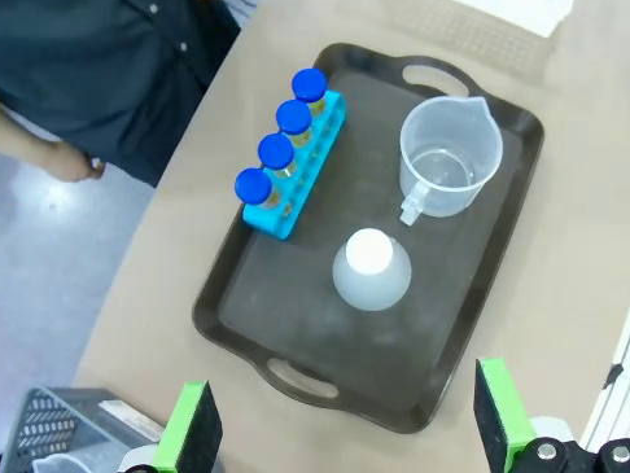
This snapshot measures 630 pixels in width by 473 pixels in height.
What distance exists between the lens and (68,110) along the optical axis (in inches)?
21.61

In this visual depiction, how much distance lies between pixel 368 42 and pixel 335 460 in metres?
0.516

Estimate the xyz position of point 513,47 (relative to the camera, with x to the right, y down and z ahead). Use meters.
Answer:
(0.265, -0.252, 0.553)

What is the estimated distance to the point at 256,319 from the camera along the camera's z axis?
52.5 cm

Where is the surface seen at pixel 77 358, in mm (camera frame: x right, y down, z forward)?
(-857, 436, 1508)

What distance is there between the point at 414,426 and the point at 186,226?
0.354 m

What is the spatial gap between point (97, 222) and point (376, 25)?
1.366 metres

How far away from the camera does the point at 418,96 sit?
55.3 centimetres

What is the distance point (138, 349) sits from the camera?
541mm

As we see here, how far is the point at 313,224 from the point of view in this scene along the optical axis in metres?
0.537

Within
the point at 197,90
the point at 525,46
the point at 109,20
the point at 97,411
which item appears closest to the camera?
the point at 97,411

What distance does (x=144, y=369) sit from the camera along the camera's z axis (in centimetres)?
53.4

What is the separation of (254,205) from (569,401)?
16.39 inches

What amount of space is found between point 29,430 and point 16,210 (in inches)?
62.57

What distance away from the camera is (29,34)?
0.425 meters

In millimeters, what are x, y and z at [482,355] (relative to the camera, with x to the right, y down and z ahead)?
(186, 130, 486)

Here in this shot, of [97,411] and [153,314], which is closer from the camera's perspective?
[97,411]

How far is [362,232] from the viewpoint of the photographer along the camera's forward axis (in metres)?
0.385

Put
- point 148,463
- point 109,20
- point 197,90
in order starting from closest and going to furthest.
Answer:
point 148,463 < point 109,20 < point 197,90

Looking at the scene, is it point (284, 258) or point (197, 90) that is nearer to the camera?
point (284, 258)

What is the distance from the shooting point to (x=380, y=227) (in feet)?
1.722

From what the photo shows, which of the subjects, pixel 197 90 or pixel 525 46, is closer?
pixel 525 46

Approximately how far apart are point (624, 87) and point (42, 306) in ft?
6.097
